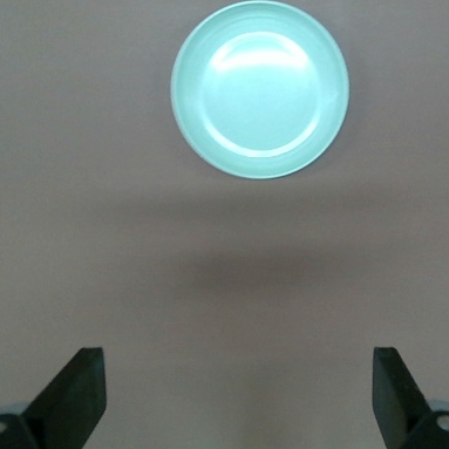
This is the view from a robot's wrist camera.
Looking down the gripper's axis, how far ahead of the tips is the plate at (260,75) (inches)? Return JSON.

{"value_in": 14.7}

